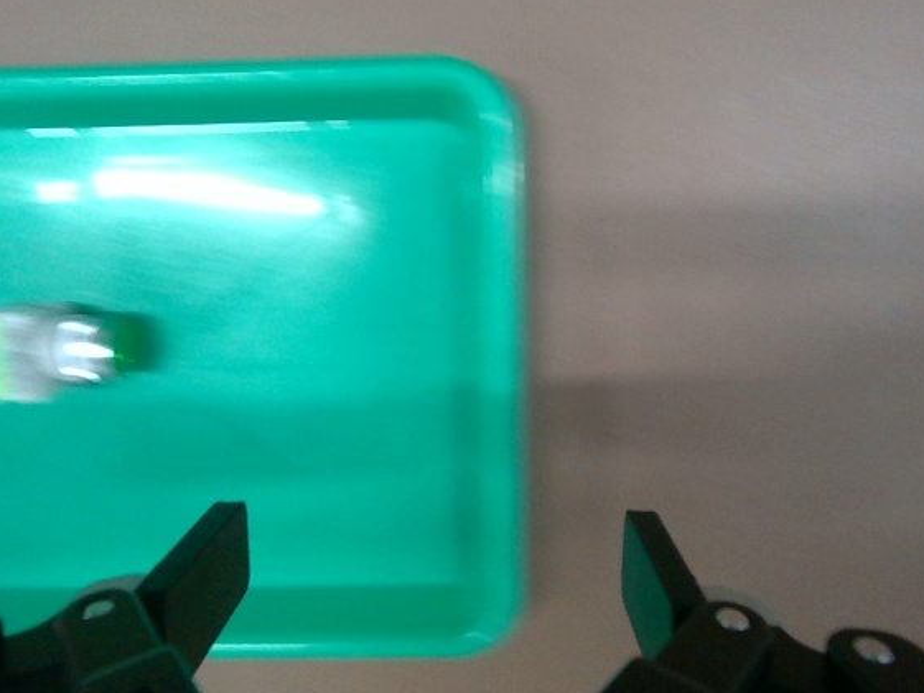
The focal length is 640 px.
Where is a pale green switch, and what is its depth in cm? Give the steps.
Position in the image: (43, 351)
Opposite edges: (53, 305), (53, 399)
Apparent size = 399 - 305 = 94 px
Physical size ≈ 3.9 cm
Depth = focal length * physical size / apparent size = 640 * 3.9 / 94 = 26.6 cm
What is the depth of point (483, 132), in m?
0.250
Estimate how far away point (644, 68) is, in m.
0.264
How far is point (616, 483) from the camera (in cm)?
29.3
